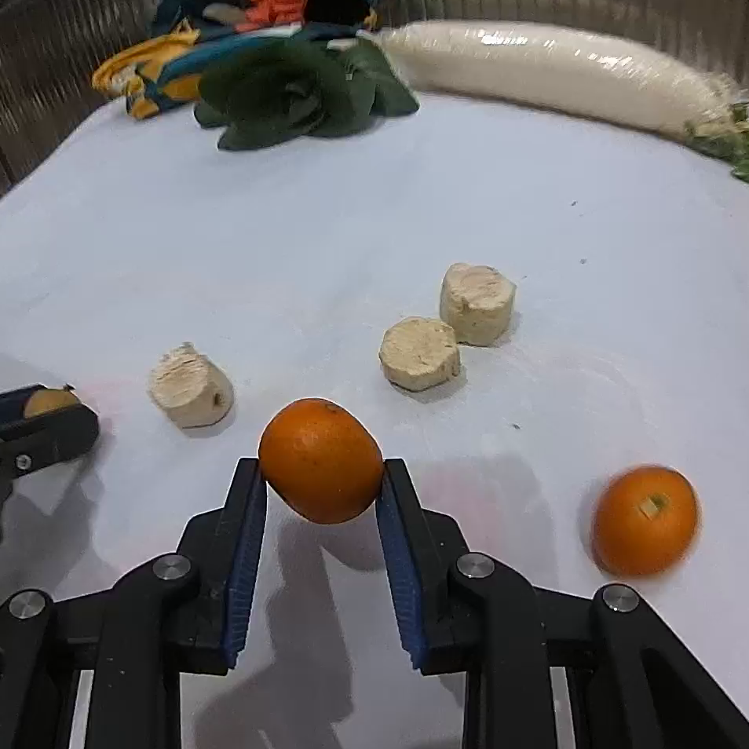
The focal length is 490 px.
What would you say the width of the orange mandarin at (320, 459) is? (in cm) 3.1 cm
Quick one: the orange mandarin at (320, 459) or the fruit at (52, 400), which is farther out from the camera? The fruit
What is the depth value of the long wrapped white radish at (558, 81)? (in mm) 284 mm
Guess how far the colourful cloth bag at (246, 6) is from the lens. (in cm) 44.6 cm
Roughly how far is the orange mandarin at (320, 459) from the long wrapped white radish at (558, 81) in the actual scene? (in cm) 34.1 cm
